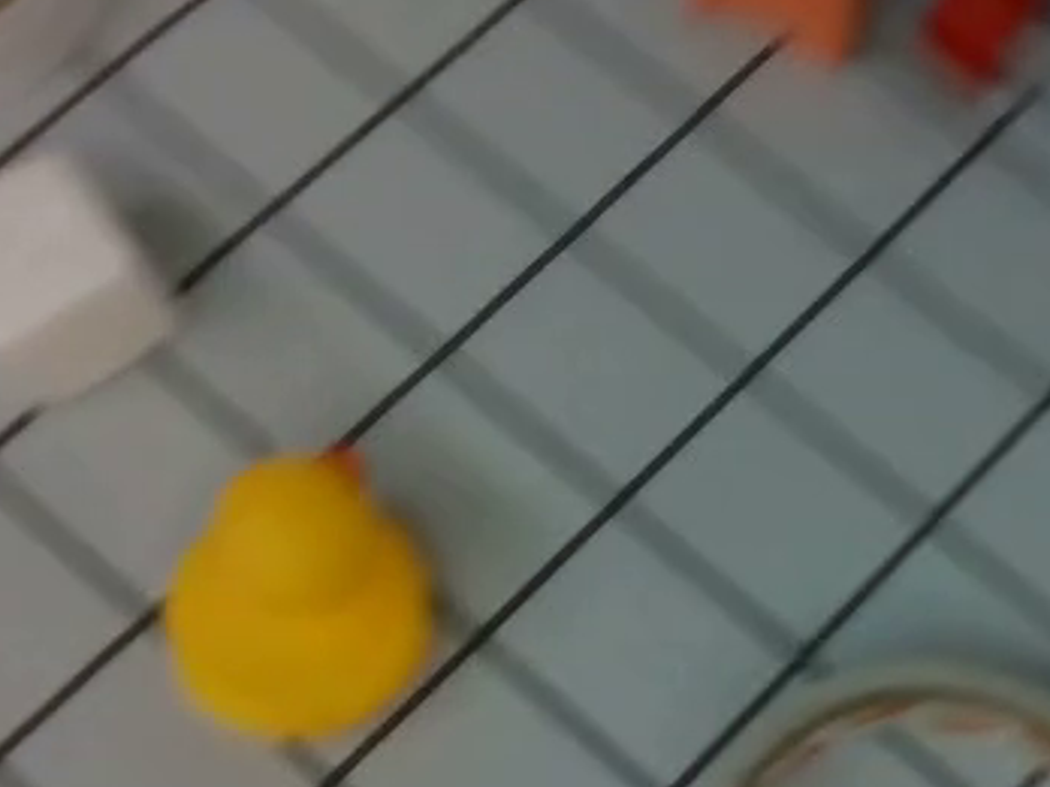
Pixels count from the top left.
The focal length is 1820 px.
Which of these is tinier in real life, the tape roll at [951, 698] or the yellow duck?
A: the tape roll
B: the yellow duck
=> B
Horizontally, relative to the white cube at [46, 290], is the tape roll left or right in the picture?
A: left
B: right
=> B
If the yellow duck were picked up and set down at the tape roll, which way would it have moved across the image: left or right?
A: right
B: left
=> A
